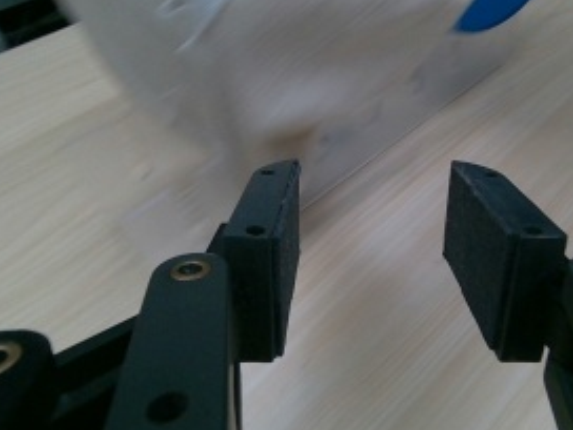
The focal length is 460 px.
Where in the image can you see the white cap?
(302,43)

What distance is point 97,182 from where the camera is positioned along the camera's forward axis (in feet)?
1.028

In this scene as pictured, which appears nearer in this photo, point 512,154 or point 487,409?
point 487,409

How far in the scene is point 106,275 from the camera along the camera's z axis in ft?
0.862

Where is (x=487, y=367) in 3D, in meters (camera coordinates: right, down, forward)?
(0.089, 0.068, 0.194)

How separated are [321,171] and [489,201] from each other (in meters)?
0.173

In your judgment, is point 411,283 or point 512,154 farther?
point 512,154

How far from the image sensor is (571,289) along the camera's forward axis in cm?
6.8

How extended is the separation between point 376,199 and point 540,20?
0.828 feet

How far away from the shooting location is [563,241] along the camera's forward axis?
7.2cm

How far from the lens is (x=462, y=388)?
0.624 ft

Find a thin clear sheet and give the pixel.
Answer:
[405,121]

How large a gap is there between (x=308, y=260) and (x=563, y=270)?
17.7 centimetres

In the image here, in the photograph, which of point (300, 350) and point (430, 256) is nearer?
point (300, 350)

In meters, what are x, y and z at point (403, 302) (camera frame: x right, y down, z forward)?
(0.058, 0.043, 0.221)

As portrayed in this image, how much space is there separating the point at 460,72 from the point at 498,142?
0.184ft

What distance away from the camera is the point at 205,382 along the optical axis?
0.055 meters

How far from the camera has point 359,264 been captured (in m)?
0.239

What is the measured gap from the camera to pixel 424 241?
0.241 m
